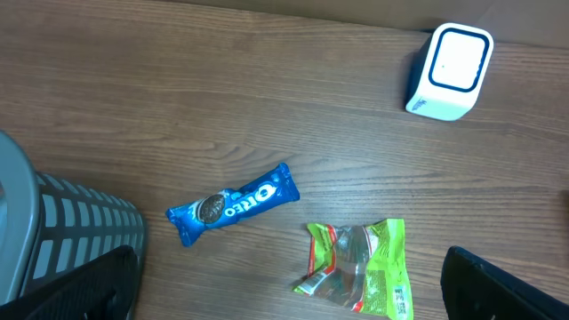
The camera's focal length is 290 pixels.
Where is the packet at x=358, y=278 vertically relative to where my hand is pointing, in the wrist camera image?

24.0 centimeters down

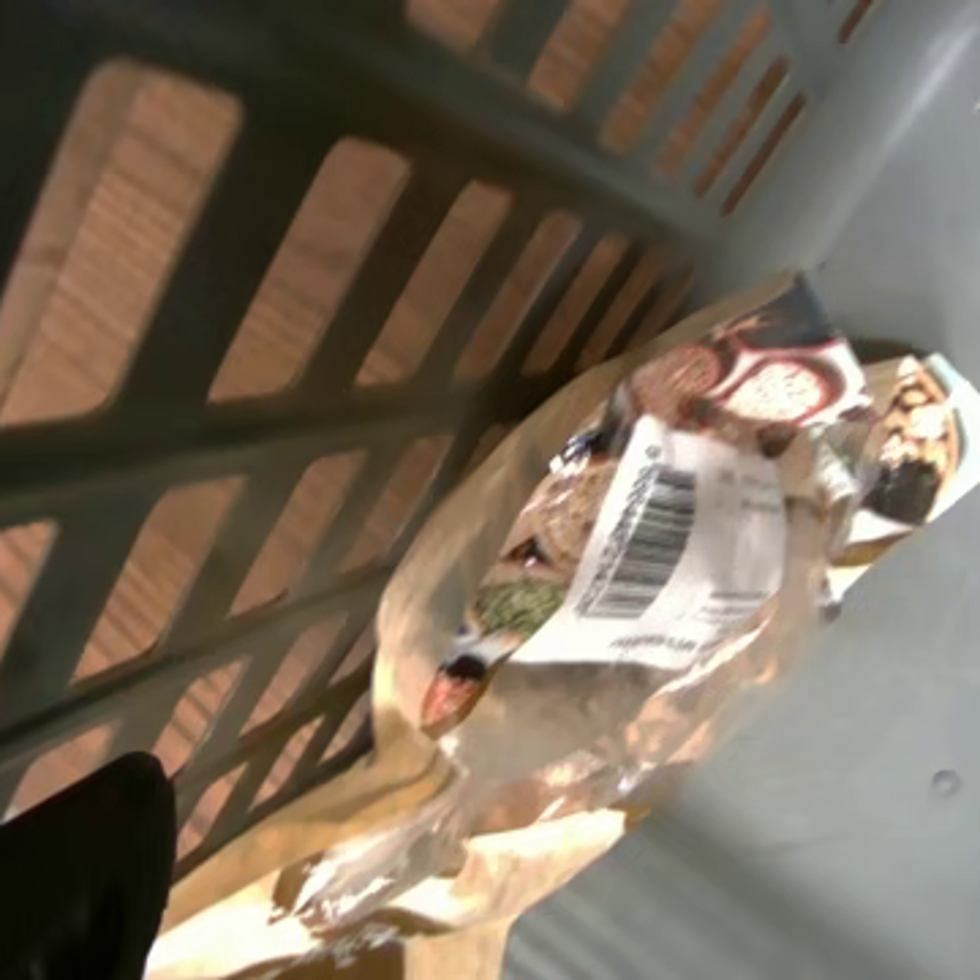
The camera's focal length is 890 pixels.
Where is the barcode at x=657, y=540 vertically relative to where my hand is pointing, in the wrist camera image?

1.1 centimeters up

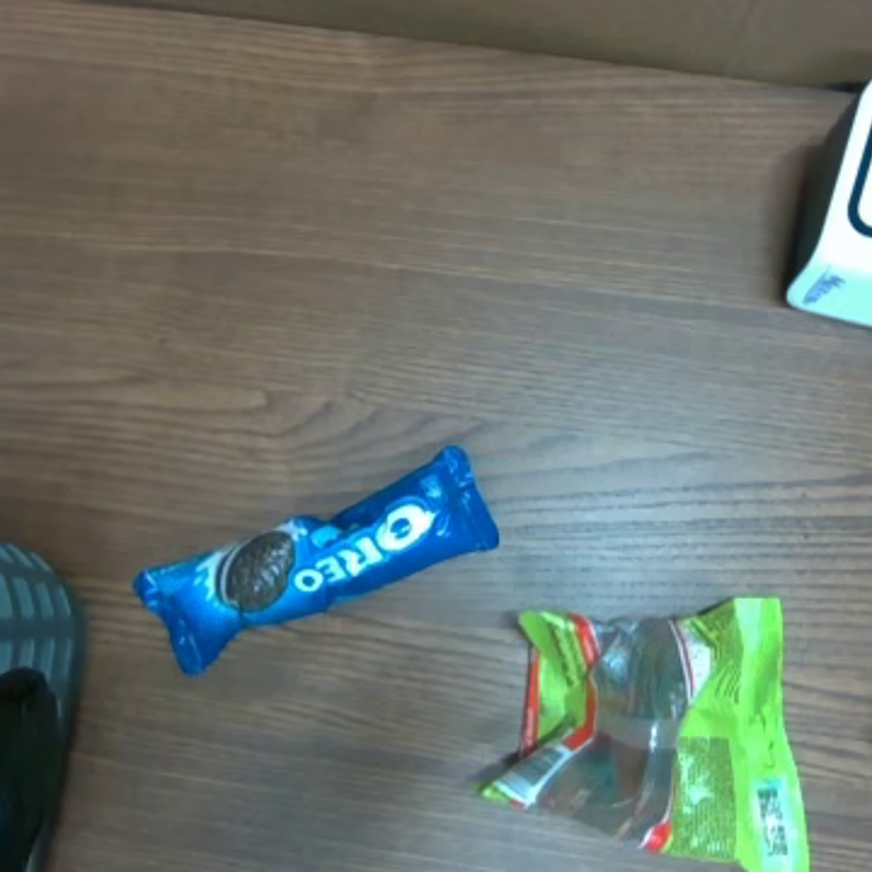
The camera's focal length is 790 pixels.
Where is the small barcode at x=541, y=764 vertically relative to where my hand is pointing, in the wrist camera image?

25.4 centimeters down

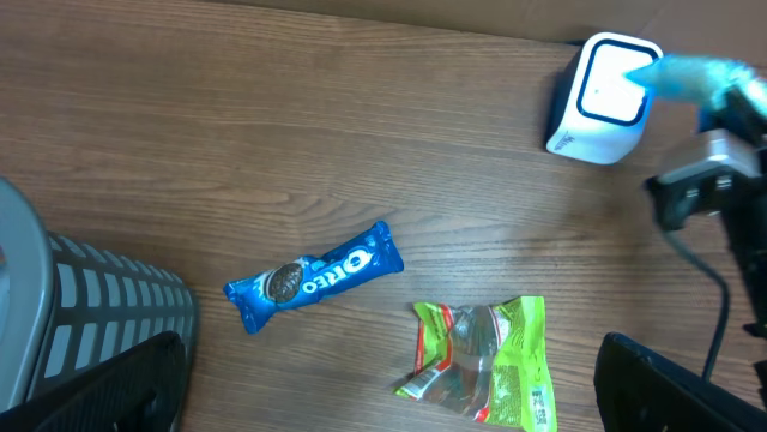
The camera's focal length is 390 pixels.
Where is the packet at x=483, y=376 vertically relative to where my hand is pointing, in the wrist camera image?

24.0 centimeters down

